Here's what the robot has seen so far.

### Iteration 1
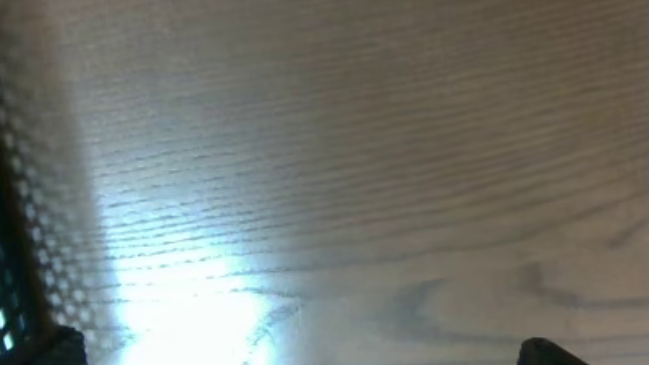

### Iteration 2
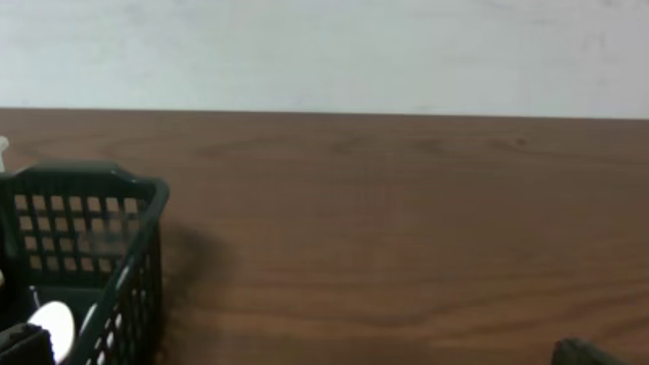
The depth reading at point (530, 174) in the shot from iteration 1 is 287 mm.
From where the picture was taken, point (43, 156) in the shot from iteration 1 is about 248 mm away.
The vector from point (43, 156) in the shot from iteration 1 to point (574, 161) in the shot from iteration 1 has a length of 274 mm.
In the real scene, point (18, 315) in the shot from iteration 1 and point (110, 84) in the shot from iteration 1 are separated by 119 mm, point to point.
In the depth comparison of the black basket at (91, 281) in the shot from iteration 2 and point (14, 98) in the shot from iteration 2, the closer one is the black basket at (91, 281) in the shot from iteration 2.
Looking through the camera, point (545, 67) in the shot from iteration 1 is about 272 mm away.
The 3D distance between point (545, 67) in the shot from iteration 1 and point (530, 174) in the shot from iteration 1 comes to 56 mm.
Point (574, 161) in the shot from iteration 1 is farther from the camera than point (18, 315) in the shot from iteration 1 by 45 mm.
